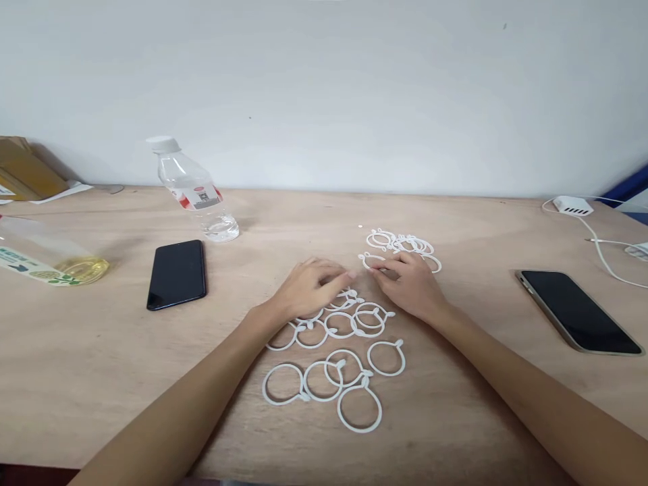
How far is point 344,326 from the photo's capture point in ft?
0.93

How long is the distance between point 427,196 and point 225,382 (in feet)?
2.05

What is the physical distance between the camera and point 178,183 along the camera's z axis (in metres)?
0.30

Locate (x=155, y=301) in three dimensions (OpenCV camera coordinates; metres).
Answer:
(-0.390, 0.180, 0.493)

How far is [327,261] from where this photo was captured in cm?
31.7

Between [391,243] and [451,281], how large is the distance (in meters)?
0.13

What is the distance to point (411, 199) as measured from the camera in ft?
1.81

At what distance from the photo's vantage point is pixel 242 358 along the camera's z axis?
0.21 metres

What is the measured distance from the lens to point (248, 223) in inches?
18.27

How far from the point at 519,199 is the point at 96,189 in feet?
3.82

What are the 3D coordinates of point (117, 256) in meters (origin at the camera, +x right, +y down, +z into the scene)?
(-0.373, 0.031, 0.385)

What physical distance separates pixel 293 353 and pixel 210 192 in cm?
32.0

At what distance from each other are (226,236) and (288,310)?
267 mm

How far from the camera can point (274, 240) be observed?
1.376 feet

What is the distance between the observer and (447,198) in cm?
55.1

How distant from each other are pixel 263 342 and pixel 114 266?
335mm

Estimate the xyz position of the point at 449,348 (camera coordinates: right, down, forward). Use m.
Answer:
(0.156, 0.172, 0.257)

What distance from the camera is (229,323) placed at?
0.938ft
